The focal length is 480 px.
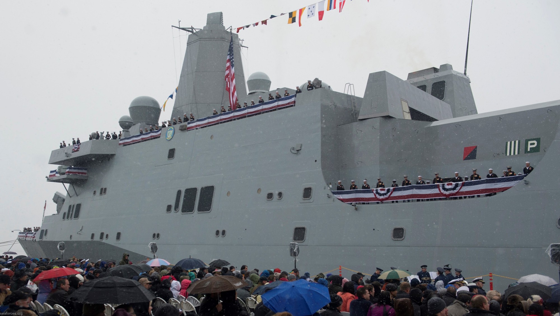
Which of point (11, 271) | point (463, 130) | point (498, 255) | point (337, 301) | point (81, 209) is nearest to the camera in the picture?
point (337, 301)

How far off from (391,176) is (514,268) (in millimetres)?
5018

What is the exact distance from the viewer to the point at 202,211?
19609mm

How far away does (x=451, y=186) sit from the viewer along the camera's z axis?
1330 centimetres

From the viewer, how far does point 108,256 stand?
2295cm

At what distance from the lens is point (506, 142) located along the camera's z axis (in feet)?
47.1

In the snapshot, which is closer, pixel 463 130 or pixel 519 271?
pixel 519 271

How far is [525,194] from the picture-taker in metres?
12.1

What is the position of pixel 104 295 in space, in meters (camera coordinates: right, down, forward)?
(-1.96, 1.54, 5.34)

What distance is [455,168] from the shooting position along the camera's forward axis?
15391mm

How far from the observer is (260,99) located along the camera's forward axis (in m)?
19.5

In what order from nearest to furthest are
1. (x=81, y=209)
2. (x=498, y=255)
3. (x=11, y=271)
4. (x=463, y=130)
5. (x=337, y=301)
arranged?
1. (x=337, y=301)
2. (x=11, y=271)
3. (x=498, y=255)
4. (x=463, y=130)
5. (x=81, y=209)

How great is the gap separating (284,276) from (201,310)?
3.59 meters

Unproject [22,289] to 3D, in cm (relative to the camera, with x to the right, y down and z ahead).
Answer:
(-329, 168, 611)

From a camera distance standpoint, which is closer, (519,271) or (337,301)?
(337,301)

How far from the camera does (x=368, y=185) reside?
48.8ft

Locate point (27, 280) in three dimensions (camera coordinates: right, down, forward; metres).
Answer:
(-5.15, 2.50, 9.73)

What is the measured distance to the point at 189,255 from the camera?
1923cm

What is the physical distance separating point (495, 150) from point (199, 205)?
37.6 ft

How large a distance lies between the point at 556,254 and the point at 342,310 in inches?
220

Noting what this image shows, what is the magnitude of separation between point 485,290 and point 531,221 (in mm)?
2079

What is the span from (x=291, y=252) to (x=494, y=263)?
5.63 m
